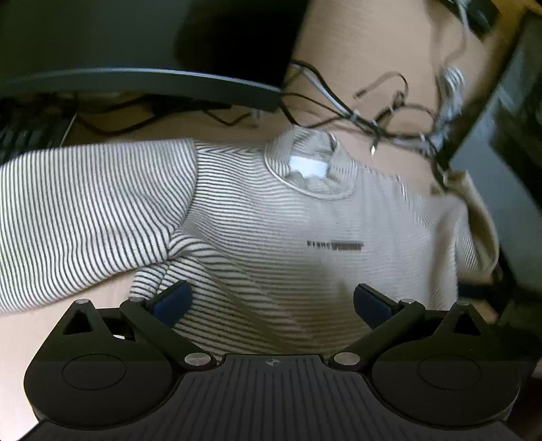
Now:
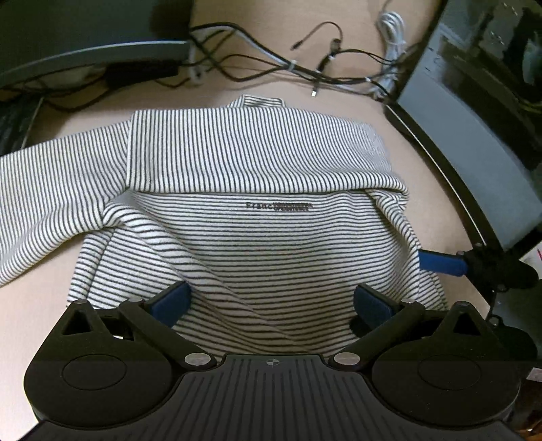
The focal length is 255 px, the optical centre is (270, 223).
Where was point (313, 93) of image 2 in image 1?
[373, 149]
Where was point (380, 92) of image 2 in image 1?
[430, 149]
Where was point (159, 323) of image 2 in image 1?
on the gripper
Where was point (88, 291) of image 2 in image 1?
hidden
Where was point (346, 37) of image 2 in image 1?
[410, 91]
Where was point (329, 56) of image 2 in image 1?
[390, 109]
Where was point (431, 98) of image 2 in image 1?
[484, 165]
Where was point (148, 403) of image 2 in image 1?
on the gripper
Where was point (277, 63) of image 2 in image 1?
[339, 111]
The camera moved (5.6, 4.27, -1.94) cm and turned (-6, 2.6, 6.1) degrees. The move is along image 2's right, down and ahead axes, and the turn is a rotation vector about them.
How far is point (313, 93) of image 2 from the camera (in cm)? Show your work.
In image 1: (373, 149)
Lens distortion: too large to triangulate
Estimated depth ≈ 37.1 cm
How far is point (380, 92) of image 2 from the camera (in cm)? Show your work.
In image 1: (430, 149)
Lens distortion: too large to triangulate
Estimated depth ≈ 42.8 cm
